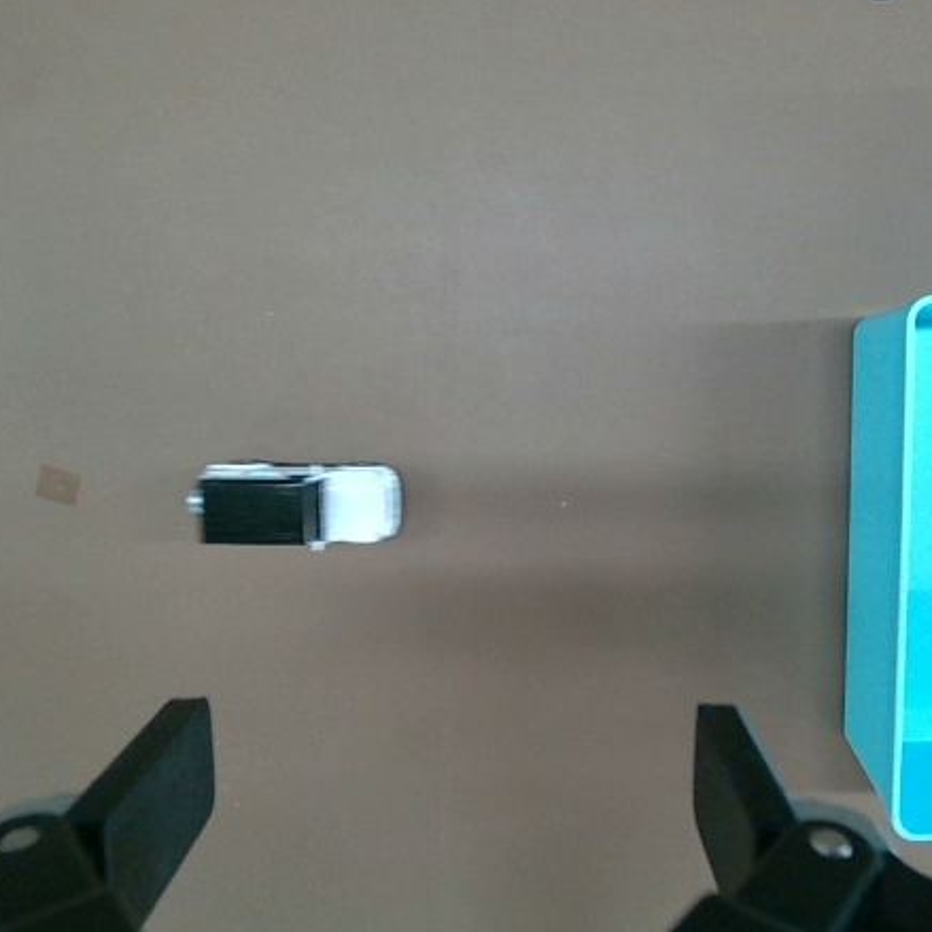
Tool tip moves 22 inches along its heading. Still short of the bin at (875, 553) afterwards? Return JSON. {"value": false}
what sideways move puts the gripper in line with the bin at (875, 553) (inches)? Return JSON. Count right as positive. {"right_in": 9.4}
